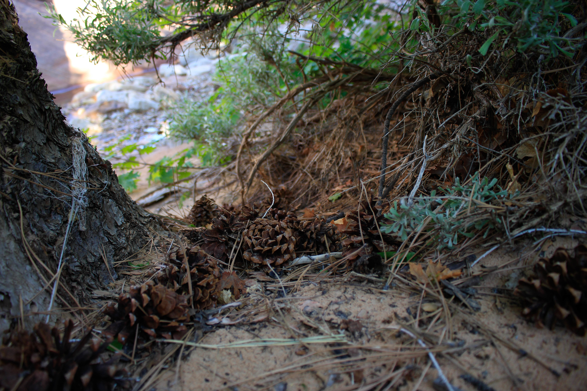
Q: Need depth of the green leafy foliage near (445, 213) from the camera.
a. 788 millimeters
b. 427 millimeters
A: b. 427 millimeters
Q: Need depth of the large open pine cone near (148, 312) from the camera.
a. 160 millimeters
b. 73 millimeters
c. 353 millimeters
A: c. 353 millimeters
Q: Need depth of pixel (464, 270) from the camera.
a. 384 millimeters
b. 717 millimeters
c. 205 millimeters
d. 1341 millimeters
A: a. 384 millimeters
